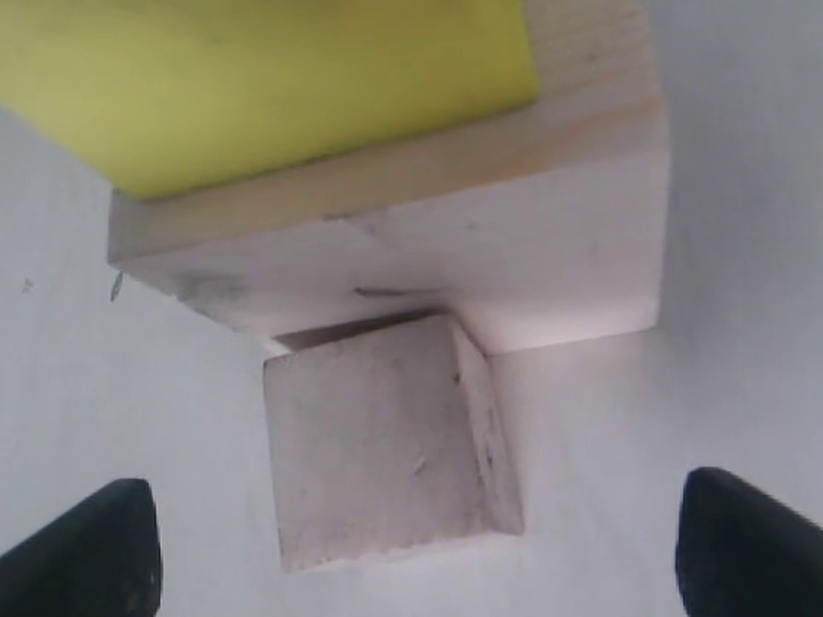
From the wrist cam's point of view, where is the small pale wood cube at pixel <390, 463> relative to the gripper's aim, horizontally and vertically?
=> 0.005 metres left and 0.005 metres up to line up with the small pale wood cube at pixel <390, 463>.
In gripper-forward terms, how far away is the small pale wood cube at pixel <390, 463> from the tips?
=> About 0.013 metres along the axis.
